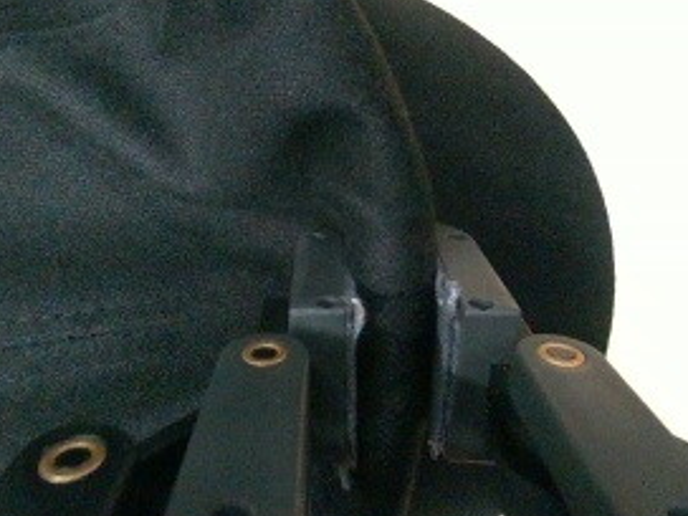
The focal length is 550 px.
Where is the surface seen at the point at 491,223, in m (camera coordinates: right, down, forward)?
(0.037, -0.009, 0.139)

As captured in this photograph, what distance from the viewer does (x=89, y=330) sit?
0.454 feet

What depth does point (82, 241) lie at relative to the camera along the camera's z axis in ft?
0.455

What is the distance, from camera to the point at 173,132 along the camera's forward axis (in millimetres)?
128

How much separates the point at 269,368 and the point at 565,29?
0.209 metres

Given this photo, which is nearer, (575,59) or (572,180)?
(572,180)

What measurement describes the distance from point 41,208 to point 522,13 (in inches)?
7.64

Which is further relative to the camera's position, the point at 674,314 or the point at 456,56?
the point at 674,314

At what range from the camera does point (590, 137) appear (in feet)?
0.708

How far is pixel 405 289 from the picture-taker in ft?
0.292

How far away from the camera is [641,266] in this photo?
0.209 m

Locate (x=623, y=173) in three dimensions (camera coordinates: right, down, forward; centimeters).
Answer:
(10.7, -3.3, 21.3)

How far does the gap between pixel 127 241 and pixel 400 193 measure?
80 mm

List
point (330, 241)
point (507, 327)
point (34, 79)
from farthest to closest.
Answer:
point (34, 79) → point (330, 241) → point (507, 327)

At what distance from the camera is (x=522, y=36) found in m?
0.223

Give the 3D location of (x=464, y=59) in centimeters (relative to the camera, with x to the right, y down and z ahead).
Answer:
(3.0, -5.0, 13.9)

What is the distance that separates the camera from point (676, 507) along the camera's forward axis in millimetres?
50

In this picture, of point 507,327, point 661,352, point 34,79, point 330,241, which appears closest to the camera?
point 507,327

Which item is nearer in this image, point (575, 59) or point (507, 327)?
point (507, 327)

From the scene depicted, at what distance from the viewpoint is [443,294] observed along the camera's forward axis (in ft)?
0.283

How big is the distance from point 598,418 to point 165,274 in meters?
0.106

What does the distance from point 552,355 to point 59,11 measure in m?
0.138

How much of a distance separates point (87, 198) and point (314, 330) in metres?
0.089
